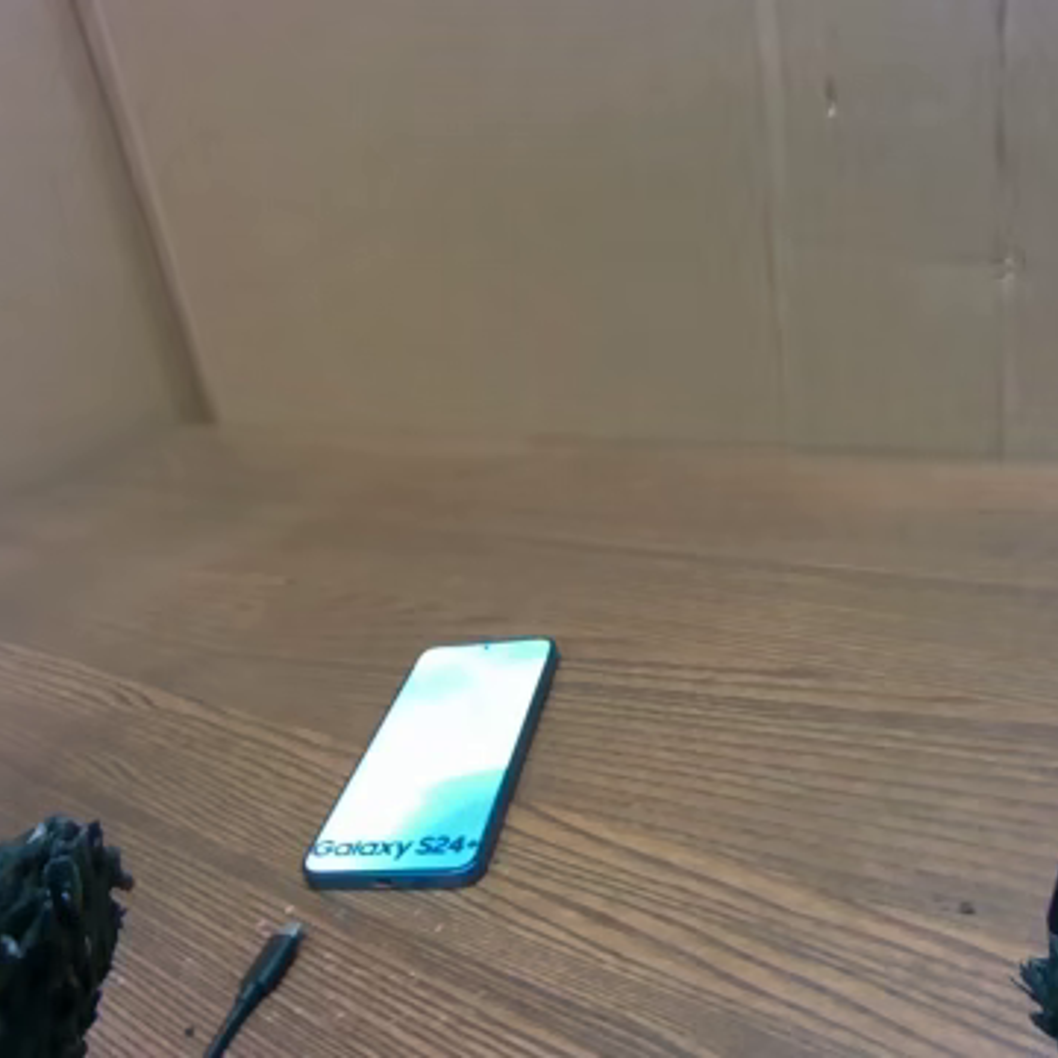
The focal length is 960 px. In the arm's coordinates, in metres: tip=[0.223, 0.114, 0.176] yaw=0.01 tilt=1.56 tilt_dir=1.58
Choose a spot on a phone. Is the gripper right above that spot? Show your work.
Phone: at (415, 818)
Spot straight below the gripper: below the picture
Gap right in the picture ≈ -0.106 m
Gap up in the picture ≈ 0.225 m
Picture right, in the arm's axes = (cos(yaw), sin(yaw)) = (cos(0.01), sin(0.01)) = (1.000, 0.010)
Picture up, in the arm's axes = (-sin(yaw), cos(yaw)) = (-0.010, 1.000)
Move = gap right × picture right + gap up × picture up = -0.106 × (1.000, 0.010) + 0.225 × (-0.010, 1.000) = (-0.108, 0.224) m
New position = tip + move = (0.223, 0.114) + (-0.108, 0.224) = (0.115, 0.338) m
Length of the move = √((-0.108)² + 0.224²) = 0.249 m
Lined up (within 0.02 m)? 0.249 ≥ 0.02, so no
